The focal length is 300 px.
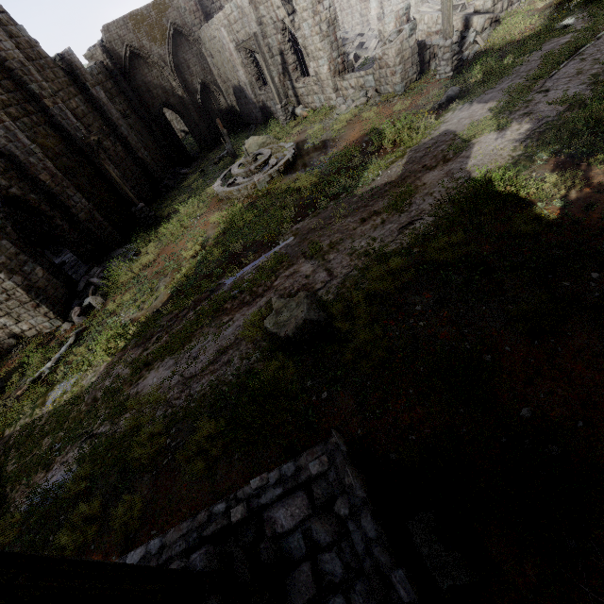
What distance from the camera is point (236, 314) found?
25.5 ft

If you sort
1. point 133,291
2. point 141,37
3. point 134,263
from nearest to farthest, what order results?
point 133,291
point 134,263
point 141,37

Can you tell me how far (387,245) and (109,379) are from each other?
8.07 m

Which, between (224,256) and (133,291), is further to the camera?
(133,291)

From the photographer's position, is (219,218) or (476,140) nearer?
(476,140)

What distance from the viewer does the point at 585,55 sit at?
9320mm

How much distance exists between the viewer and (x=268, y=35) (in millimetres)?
18391

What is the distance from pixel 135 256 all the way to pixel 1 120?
23.4 feet

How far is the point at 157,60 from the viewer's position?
23.5m

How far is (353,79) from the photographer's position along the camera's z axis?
15641 mm

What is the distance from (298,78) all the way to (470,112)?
542 inches

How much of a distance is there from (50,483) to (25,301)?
7.81 metres

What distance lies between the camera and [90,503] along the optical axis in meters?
5.63

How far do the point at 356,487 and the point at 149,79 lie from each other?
102ft

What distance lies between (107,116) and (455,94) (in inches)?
808

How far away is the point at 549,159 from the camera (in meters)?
6.99

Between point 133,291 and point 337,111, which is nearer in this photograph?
point 133,291

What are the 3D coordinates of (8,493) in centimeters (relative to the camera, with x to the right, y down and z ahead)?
(-668, 436, 689)

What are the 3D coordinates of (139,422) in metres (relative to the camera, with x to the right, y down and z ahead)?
(-3.56, 2.63, 6.61)

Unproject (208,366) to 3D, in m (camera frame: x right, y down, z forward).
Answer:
(-2.14, 1.47, 6.87)

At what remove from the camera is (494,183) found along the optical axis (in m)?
6.56

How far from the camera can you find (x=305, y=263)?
803 cm

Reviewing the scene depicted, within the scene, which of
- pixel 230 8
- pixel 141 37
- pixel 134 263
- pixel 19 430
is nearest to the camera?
pixel 19 430
